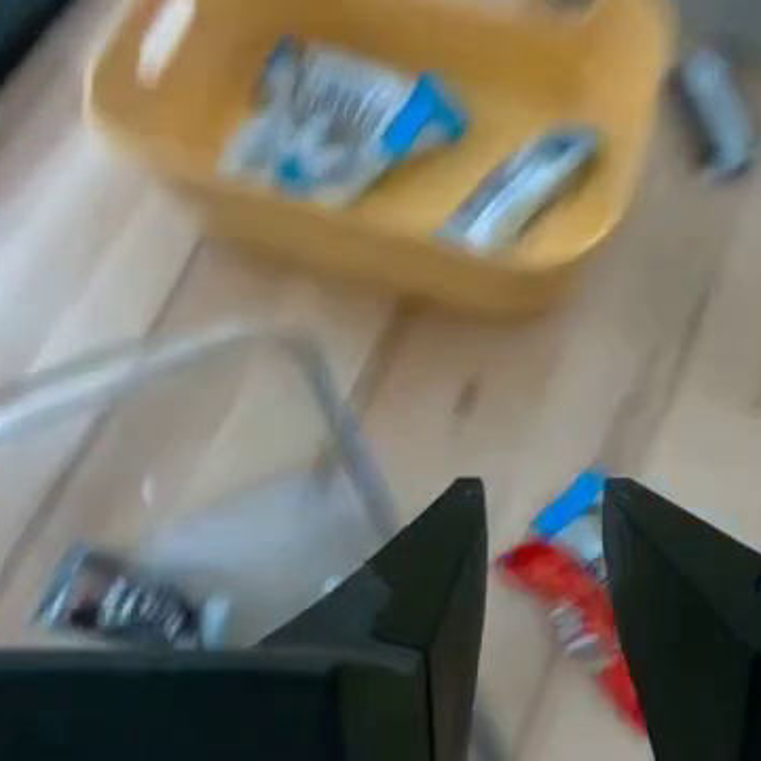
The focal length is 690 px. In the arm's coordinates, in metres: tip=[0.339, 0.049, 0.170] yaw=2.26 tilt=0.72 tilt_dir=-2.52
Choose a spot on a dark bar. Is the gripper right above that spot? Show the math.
Dark bar: pixel (119, 603)
Where the gripper would land: (487, 593)
Offset right in the image: about -0.137 m
Offset up in the image: about -0.005 m
Image right, in the arm's axes = (cos(yaw), sin(yaw)) = (cos(2.26), sin(2.26)) = (-0.636, 0.772)
Image up, in the arm's axes = (-sin(yaw), cos(yaw)) = (-0.772, -0.636)
Move = offset right * image right + offset up * image up = -0.137 * (-0.636, 0.772) + (-0.005) * (-0.772, -0.636) = (0.091, -0.103) m
New position = tip + move = (0.339, 0.049) + (0.091, -0.103) = (0.430, -0.054) m
Distance to move = sqrt(0.091^2 + (-0.103)^2) = 0.137 m
Lined up (within 0.02 m)? 0.137 >= 0.02, so no
